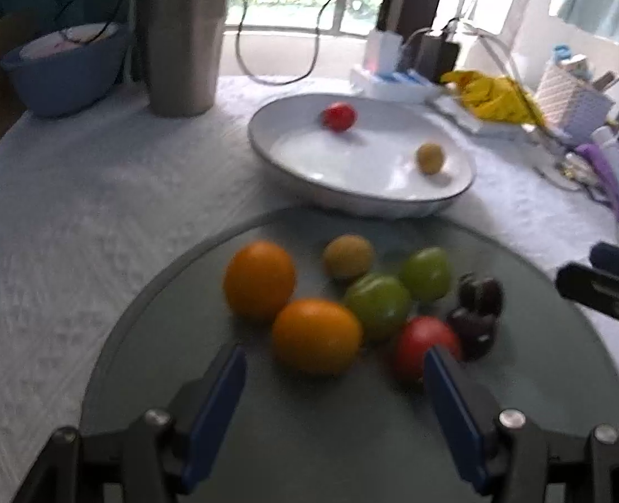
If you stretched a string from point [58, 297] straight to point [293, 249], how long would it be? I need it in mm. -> 142
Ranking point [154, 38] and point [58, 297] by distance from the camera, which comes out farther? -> point [154, 38]
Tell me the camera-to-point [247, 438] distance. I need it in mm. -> 123
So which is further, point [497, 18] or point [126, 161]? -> point [497, 18]
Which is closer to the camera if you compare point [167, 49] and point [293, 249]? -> point [293, 249]
